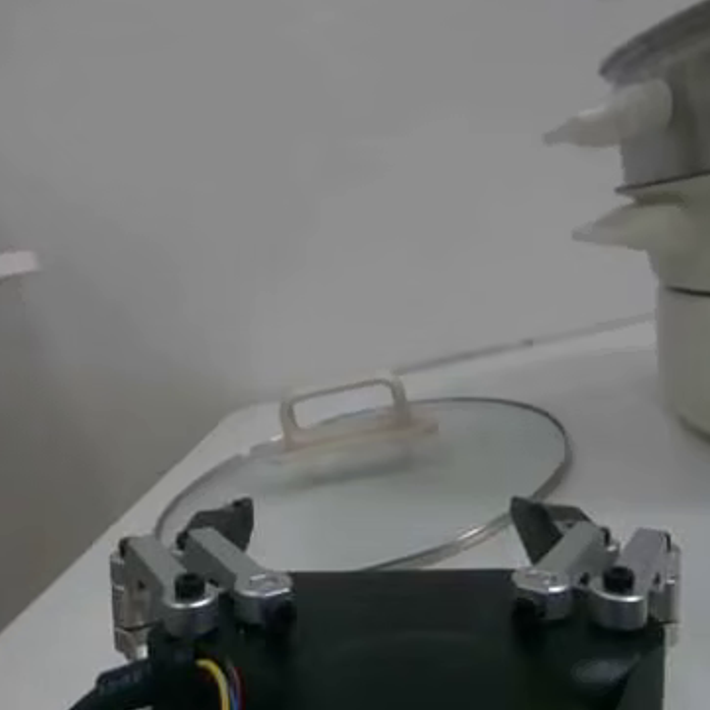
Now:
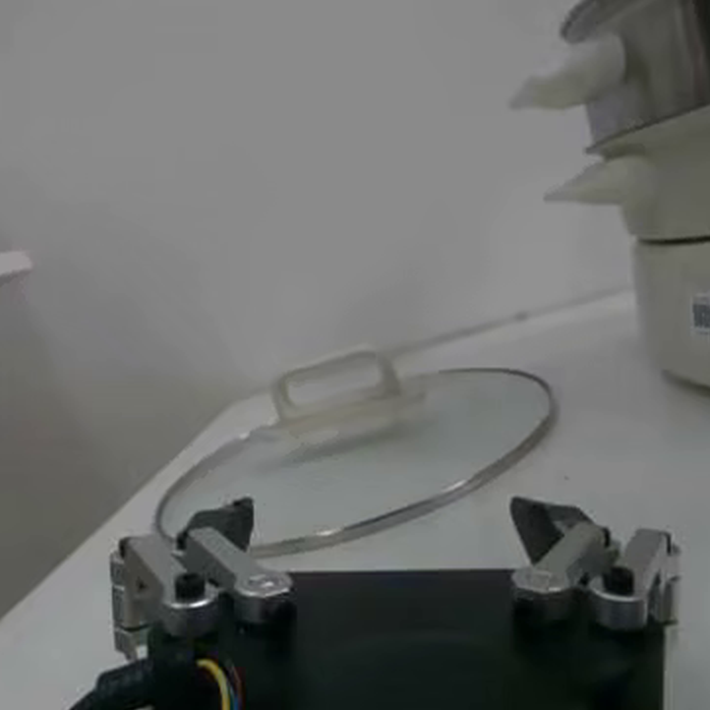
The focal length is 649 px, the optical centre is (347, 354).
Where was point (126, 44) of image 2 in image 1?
[143, 44]
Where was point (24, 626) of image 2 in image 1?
[18, 655]
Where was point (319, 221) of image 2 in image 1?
[330, 235]
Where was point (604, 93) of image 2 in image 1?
[644, 137]
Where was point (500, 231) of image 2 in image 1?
[512, 255]
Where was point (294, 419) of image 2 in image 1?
[301, 444]
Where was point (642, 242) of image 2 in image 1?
[669, 289]
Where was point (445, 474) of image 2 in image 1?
[459, 517]
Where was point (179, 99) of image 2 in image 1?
[195, 103]
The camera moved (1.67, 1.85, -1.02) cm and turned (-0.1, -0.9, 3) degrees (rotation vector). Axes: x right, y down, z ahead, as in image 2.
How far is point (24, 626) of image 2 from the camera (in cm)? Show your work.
In image 1: (18, 655)
Lens distortion: small
Corrected for the turn = (18, 655) rotated by (0.1, 0.9, -3) degrees = (47, 668)
Shift in y = 668 - 626 = 42 px
Pixels from centre = 668 - 354 = 314 px
Depth = (focal length · move down - pixels from centre · move ahead) / shift = (649 · 1.85 - 314 · (-1.02)) / 42 = (1200.65 - (-320.28)) / 42 = 1520.93 / 42 = 36.2 cm
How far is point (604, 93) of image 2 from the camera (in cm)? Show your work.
In image 1: (644, 137)
Lens distortion: small
Corrected for the turn = (644, 137) rotated by (0.1, 0.9, -3) degrees = (645, 119)
Shift in x = 645 - 604 = 41 px
Pixels from centre = 645 - 347 = 298 px
Depth = (focal length · move right - pixels from centre · move ahead) / shift = (649 · 1.67 - 298 · (-1.02)) / 41 = (1083.83 - (-303.96)) / 41 = 1387.79 / 41 = 33.8 cm
